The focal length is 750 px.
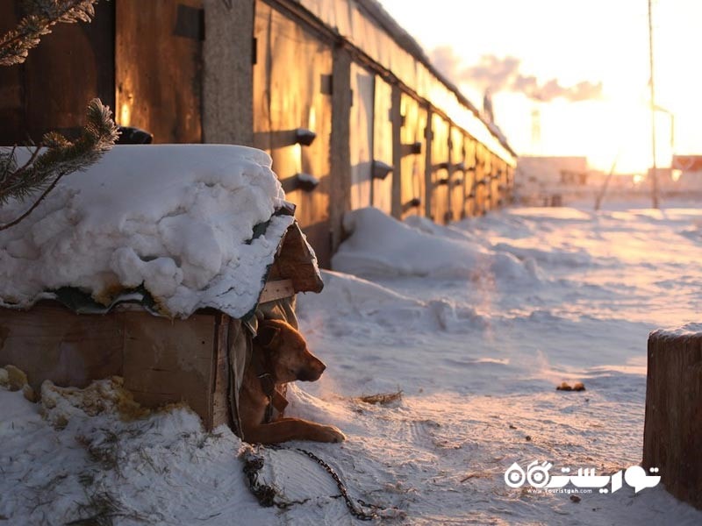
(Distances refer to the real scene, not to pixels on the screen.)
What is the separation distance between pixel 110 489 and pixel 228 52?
472cm

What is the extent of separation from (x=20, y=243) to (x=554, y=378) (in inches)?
135

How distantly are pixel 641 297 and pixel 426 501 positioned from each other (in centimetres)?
657

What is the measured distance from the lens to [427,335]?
6.41 m

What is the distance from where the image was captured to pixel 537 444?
352 cm

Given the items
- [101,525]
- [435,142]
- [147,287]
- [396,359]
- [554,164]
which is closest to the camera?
[101,525]

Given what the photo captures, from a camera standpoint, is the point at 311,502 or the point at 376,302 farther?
the point at 376,302

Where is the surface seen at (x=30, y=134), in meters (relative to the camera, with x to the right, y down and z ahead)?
(-1.85, -0.74, 4.36)

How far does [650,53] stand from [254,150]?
39.0 metres

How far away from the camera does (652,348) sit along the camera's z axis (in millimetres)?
2998

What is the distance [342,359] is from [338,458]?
2.21 m

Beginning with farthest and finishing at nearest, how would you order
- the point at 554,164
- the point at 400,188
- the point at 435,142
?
1. the point at 554,164
2. the point at 435,142
3. the point at 400,188

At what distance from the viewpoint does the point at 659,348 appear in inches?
115

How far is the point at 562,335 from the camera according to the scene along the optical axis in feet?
21.4

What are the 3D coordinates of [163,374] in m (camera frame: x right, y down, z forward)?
(-0.72, 0.43, 2.89)

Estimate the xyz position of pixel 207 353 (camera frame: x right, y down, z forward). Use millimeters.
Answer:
(-544, 345, 2863)

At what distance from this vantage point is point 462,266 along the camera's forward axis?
32.3 feet

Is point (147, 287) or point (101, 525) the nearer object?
point (101, 525)

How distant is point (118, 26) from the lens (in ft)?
16.5

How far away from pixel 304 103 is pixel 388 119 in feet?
14.4

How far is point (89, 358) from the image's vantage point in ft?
9.66

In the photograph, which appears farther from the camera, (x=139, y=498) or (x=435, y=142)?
(x=435, y=142)

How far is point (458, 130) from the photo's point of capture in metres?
21.0
